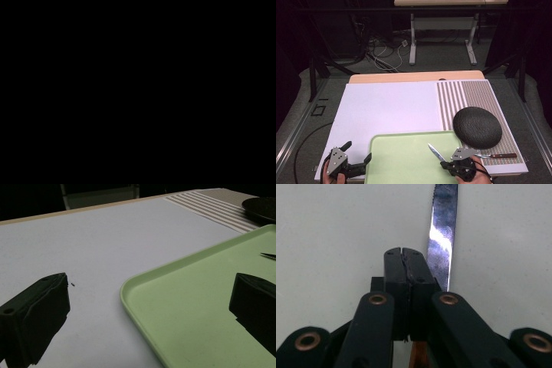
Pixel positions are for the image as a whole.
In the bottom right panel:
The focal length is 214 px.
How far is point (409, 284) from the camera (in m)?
0.08
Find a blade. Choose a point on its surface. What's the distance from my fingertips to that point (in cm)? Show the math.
Where the fingertips would meet: at (400, 264), depth ~ 11.2 cm
Blade: at (444, 223), depth ~ 12.9 cm
Forward = object depth - fingertip depth = 12.9 - 11.2 = 1.7 cm
Right of the fingertips ~ 2.8 cm
Down from the fingertips ~ -2.4 cm
Distance = sqrt(forward**2 + right**2 + down**2) = sqrt(1.7**2 + 2.8**2 + (-2.4)**2) = 4.1 cm
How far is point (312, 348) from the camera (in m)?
0.05
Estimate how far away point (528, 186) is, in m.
0.13
